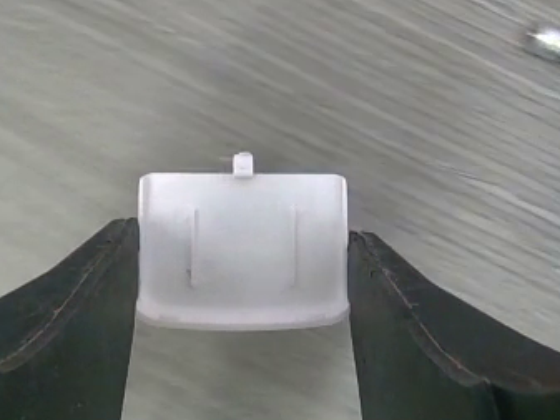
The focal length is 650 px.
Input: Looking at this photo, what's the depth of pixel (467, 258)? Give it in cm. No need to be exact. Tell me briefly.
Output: Around 20 centimetres.
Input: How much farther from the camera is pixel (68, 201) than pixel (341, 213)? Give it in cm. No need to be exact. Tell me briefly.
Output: By about 4 centimetres.
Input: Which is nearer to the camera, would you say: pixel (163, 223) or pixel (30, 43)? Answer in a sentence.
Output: The closer one is pixel (163, 223).
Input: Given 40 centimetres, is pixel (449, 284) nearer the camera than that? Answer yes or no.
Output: Yes.
